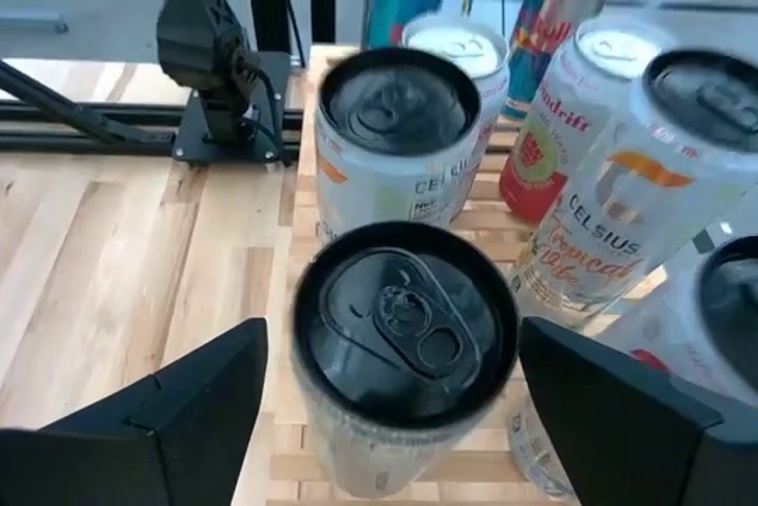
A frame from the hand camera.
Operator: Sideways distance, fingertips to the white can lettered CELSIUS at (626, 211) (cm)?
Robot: right by 9.8
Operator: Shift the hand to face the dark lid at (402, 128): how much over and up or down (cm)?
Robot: right by 0.5; up by 4.3
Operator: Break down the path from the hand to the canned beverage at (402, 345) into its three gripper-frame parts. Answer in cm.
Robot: right by 0.1; down by 0.2; back by 0.3
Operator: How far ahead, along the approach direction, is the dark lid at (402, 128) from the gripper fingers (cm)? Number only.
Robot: 5.3
